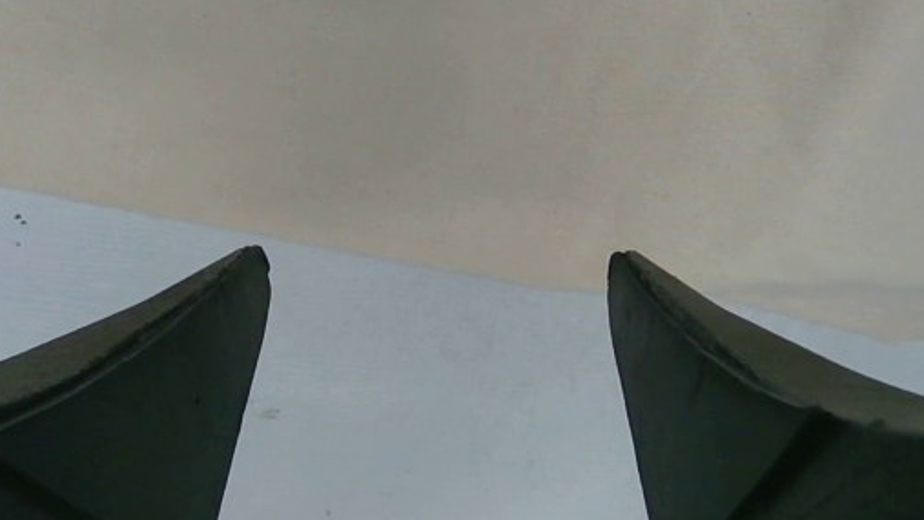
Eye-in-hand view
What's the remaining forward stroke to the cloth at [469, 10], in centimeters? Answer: 11.3
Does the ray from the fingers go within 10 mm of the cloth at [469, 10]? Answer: no
